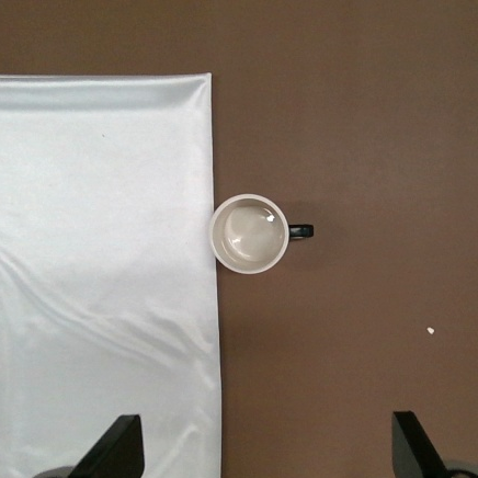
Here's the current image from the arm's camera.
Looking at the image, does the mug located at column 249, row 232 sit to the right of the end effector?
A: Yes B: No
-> B
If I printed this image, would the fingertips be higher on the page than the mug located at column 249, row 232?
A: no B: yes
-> A
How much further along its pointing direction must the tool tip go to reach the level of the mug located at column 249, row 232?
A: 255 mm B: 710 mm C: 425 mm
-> C
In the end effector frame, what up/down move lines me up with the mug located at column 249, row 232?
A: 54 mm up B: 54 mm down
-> A
